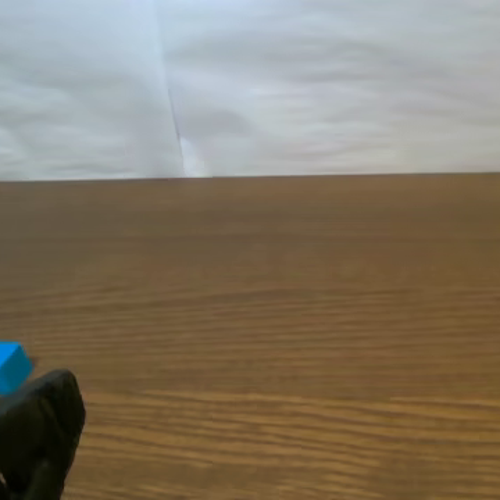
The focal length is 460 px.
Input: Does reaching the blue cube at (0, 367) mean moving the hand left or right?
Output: left
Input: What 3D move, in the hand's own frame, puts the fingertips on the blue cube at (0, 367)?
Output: left 21.5 centimetres / down 14.8 centimetres / forward 16.7 centimetres
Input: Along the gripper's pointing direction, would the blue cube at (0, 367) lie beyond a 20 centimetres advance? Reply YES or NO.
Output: NO
